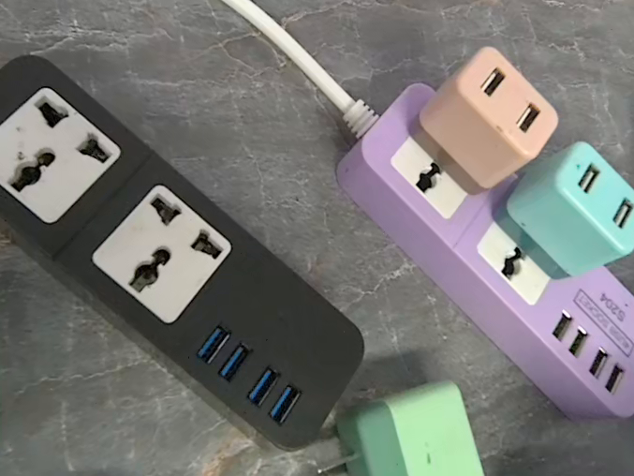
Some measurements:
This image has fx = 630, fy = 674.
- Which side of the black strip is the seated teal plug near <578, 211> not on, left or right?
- left
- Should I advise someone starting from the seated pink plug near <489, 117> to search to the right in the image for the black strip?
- no
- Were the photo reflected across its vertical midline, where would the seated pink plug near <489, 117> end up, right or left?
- left
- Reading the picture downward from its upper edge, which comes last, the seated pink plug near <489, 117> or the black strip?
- the black strip
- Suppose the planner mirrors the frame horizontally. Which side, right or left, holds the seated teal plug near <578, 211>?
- left
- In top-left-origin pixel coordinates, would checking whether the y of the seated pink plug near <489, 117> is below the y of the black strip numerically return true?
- yes
